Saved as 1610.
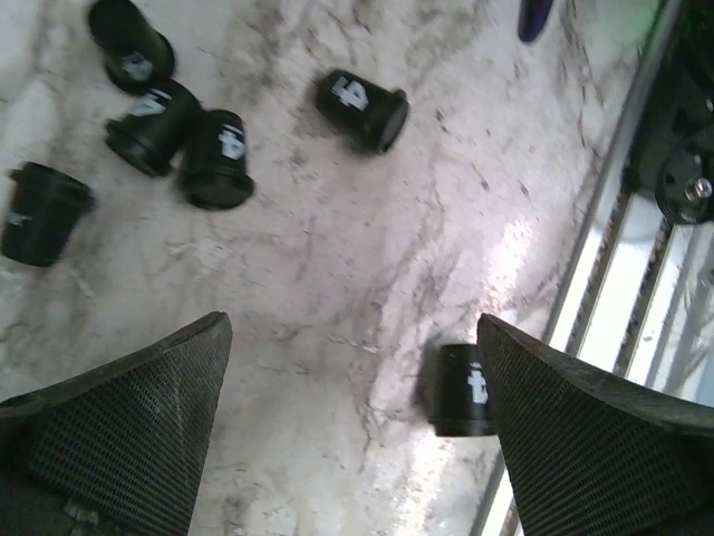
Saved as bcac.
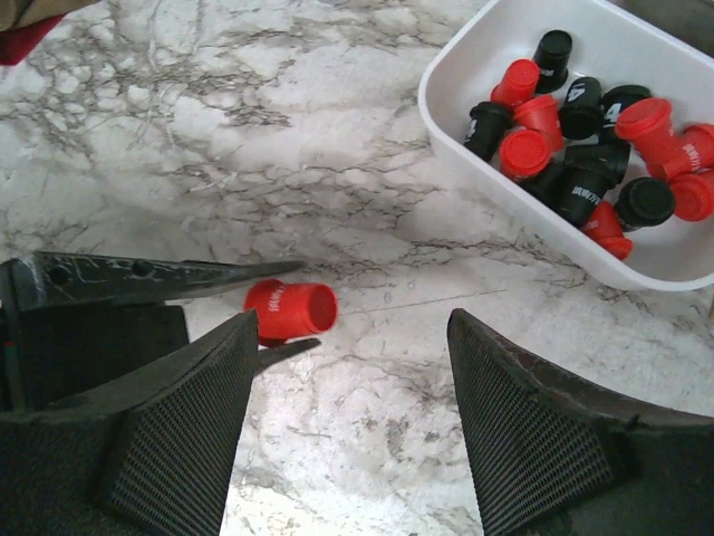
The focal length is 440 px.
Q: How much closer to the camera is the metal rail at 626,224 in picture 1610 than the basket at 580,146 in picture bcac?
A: 8.8 cm
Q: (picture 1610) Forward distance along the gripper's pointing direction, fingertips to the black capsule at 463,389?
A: 0.6 cm
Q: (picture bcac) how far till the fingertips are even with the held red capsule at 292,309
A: 3.9 cm
